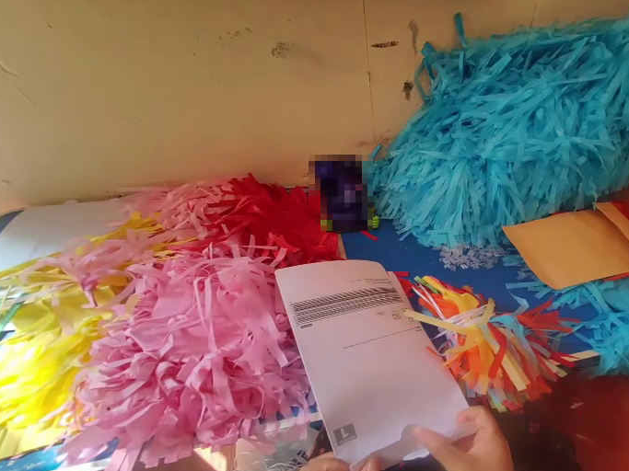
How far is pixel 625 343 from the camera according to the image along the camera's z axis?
252mm

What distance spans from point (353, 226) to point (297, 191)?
0.707ft

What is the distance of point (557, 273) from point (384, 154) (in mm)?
455

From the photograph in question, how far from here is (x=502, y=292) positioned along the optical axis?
379 mm

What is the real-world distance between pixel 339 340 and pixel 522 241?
0.36 metres

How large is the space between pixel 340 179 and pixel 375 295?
0.976 ft

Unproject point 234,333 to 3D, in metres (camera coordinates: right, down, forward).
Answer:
(-0.094, 0.159, 0.378)

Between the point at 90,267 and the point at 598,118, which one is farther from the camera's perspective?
the point at 90,267

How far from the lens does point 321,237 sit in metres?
0.51

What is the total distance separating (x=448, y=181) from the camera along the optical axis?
46.4cm

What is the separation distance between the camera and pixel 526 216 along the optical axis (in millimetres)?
442

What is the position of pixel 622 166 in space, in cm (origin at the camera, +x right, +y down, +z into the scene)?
(48.2, -15.9, 37.3)

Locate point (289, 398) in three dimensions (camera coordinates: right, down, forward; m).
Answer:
(-0.032, 0.249, 0.327)

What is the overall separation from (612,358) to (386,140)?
0.63m

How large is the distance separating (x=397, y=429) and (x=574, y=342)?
274 millimetres

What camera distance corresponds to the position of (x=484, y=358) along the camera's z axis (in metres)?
0.26

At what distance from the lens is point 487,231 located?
471 millimetres

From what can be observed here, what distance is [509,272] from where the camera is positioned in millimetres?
402

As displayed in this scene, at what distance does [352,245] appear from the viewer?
52.8 cm
